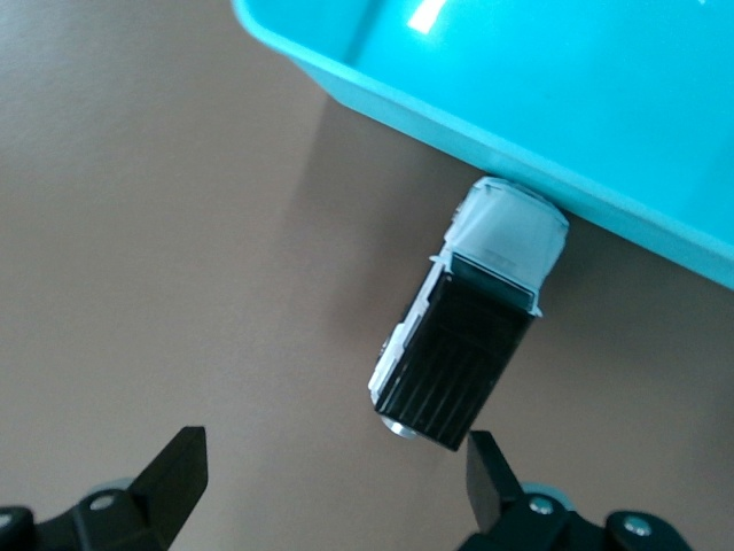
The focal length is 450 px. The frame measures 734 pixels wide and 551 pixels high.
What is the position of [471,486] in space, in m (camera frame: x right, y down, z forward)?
(0.032, 0.066, 0.140)

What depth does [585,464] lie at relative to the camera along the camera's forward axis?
243mm

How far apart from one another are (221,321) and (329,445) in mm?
94

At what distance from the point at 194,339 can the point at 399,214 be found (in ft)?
0.449

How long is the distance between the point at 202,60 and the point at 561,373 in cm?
25.6

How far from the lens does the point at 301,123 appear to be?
235mm

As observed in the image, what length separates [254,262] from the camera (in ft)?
0.807

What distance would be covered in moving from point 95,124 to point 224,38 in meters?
0.087

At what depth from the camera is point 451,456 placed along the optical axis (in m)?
0.249

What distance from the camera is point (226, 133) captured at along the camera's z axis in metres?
0.239

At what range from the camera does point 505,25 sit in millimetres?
220

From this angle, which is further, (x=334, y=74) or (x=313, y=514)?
(x=313, y=514)

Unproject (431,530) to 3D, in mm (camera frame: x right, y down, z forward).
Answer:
(36, 147, 255)

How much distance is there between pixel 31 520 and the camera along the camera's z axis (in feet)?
0.346

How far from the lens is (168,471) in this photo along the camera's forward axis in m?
0.122

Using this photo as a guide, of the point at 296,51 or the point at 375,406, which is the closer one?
the point at 296,51

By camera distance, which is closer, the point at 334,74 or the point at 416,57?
the point at 334,74
